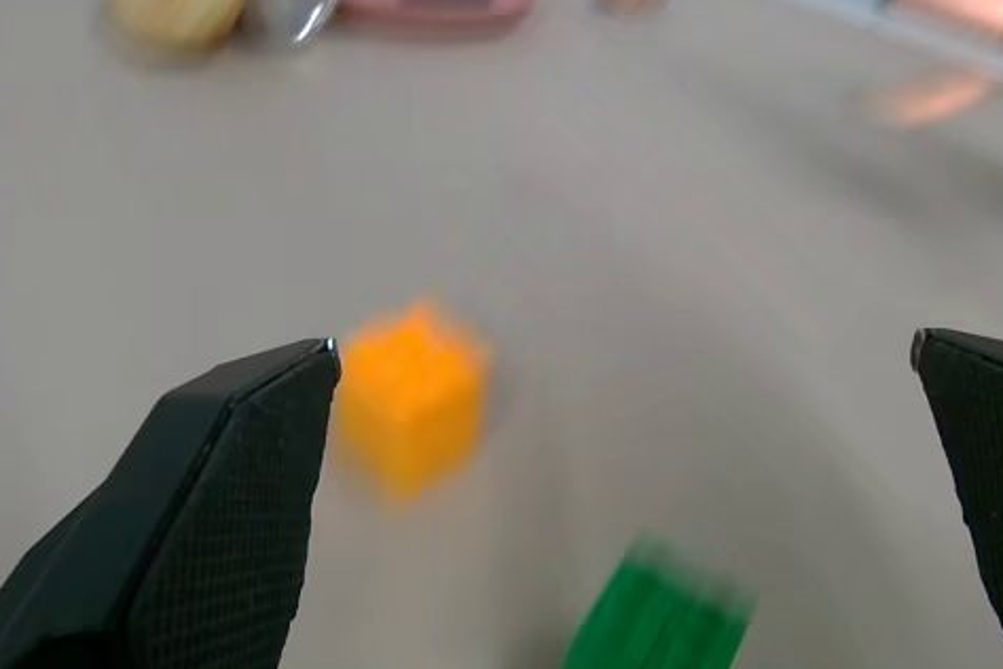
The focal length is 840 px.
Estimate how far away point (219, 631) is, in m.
0.07
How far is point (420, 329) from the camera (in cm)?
23.6
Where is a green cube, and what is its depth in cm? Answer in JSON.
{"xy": [657, 642], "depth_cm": 16.8}
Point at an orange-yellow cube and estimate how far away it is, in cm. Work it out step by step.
Position in the image: (413, 382)
Edge pixels: (347, 344), (472, 452)
Size in pixels = √((472 - 347)² + (452 - 344)²) = 165 px
Real size ≈ 4.9 cm
Depth = focal length × real size / size in pixels = 840 × 4.9 / 165 = 24.9 cm
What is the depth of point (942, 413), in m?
0.10
